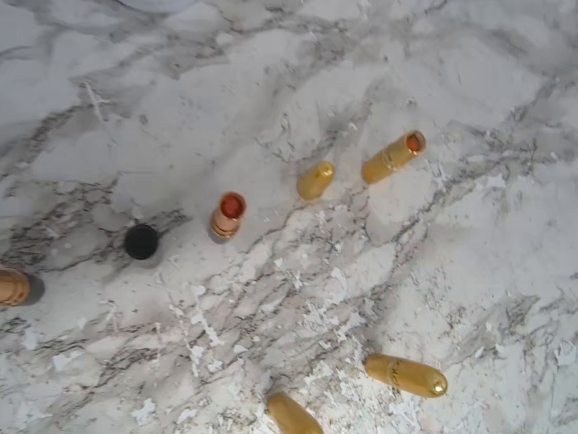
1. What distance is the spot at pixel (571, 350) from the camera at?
12.9 in
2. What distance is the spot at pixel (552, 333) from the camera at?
12.8 in
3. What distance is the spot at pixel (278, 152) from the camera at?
11.1 in
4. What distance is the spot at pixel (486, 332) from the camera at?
12.0 in
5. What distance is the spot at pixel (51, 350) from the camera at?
8.2 in
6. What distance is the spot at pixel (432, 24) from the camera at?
13.9 in
